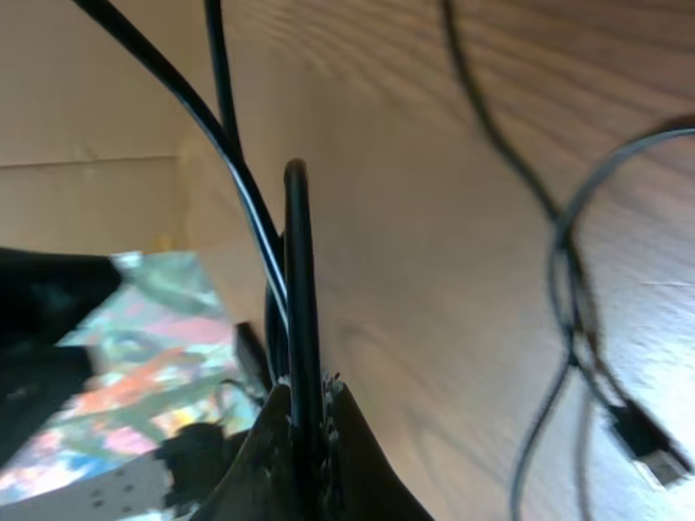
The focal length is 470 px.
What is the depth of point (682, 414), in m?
0.193
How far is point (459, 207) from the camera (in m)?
0.289
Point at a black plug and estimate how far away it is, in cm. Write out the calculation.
Pixel: (662, 462)
Edges: (631, 458), (666, 431)
Size in the image = sqrt((666 - 631)**2 + (458 - 431)**2) = 44 px
Real size ~ 1.9 cm
Depth = focal length * real size / size in the image = 470 * 1.9 / 44 = 20.3 cm
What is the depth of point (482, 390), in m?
0.294
